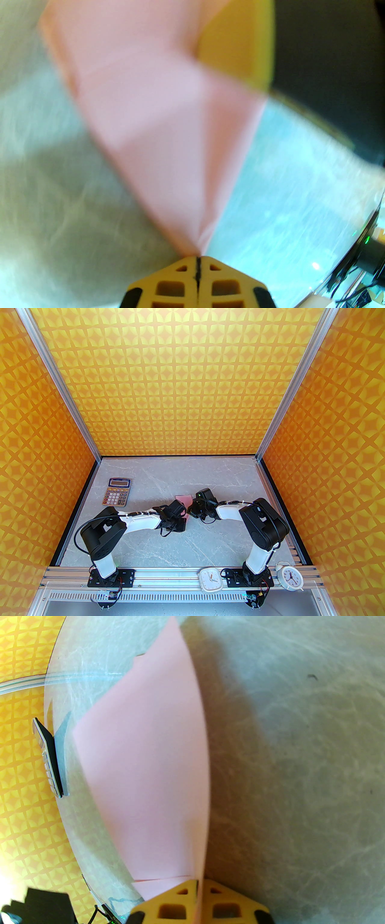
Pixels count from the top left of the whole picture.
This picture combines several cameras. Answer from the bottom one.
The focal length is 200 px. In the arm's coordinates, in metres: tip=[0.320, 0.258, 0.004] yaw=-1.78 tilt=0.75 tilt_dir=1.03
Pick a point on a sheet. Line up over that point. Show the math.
Sheet: at (145, 766)
Going straight down, the gripper lands at: (202, 881)
Offset right in the picture ≈ -0.035 m
Offset up in the picture ≈ 0.053 m
Picture right, in the arm's axes = (cos(yaw), sin(yaw)) = (cos(-1.78), sin(-1.78)) = (-0.208, -0.978)
Picture up, in the arm's axes = (-sin(yaw), cos(yaw)) = (0.978, -0.208)
Move = offset right × picture right + offset up × picture up = -0.035 × (-0.208, -0.978) + 0.053 × (0.978, -0.208) = (0.059, 0.023) m
Goal = tip + move = (0.320, 0.258) + (0.059, 0.023) = (0.379, 0.281) m
Distance to move = √(0.059² + 0.023²) = 0.063 m
Lined up before moving (within 0.02 m)? 0.063 ≥ 0.02, so no
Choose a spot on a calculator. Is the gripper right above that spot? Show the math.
Calculator: at (48, 757)
Going straight down, the gripper lands at: (202, 881)
Offset right in the picture ≈ -0.374 m
Offset up in the picture ≈ 0.042 m
Picture right, in the arm's axes = (cos(yaw), sin(yaw)) = (cos(-1.78), sin(-1.78)) = (-0.208, -0.978)
Picture up, in the arm's axes = (-sin(yaw), cos(yaw)) = (0.978, -0.208)
Move = offset right × picture right + offset up × picture up = -0.374 × (-0.208, -0.978) + 0.042 × (0.978, -0.208) = (0.119, 0.357) m
Goal = tip + move = (0.320, 0.258) + (0.119, 0.357) = (0.439, 0.615) m
Distance to move = √(0.119² + 0.357²) = 0.376 m
Lined up (within 0.02 m)? 0.376 ≥ 0.02, so no
